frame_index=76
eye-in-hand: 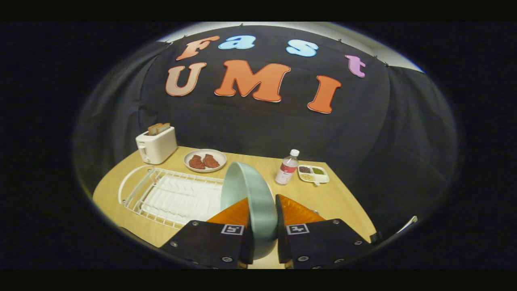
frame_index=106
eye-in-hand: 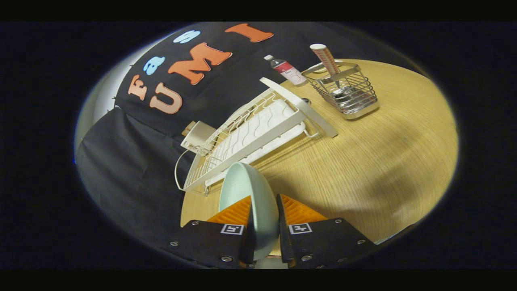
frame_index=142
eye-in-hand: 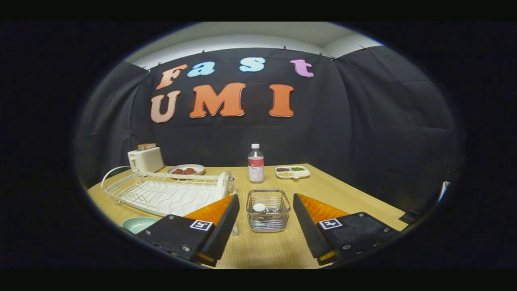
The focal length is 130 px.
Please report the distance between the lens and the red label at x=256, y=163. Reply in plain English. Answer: The camera is 473 millimeters from the red label at x=256, y=163.
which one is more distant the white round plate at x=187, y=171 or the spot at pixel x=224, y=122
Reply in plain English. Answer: The spot at pixel x=224, y=122 is the farther one.
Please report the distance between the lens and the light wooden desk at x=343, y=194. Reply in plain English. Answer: Somewhere near 368 millimeters.
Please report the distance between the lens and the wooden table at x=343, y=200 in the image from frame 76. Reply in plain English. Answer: About 456 millimeters.
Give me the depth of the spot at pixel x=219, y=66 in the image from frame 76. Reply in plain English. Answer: Around 509 millimeters.
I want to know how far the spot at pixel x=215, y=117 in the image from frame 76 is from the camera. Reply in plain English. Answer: Approximately 643 millimeters.
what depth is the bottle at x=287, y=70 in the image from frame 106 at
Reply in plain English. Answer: Roughly 358 millimeters.
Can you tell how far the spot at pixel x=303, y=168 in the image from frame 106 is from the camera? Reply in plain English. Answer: Depth: 200 millimeters.
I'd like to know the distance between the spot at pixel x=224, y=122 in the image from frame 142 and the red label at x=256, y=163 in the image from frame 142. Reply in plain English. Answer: That's roughly 389 millimeters.
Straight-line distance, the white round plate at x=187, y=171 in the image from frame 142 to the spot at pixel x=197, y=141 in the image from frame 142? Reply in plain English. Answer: About 227 millimeters, straight-line.
